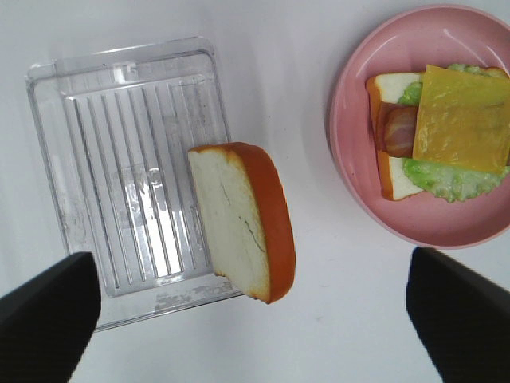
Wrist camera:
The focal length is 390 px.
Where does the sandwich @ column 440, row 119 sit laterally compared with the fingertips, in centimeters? 16.0 centimeters to the right.
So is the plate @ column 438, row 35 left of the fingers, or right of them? Right.
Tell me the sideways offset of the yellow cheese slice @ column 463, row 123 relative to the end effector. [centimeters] 18.1 centimeters to the right.
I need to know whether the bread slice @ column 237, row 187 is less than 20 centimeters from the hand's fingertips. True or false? True.
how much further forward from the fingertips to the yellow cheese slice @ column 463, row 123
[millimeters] 225 millimeters.
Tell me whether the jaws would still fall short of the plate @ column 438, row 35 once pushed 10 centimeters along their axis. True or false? True.
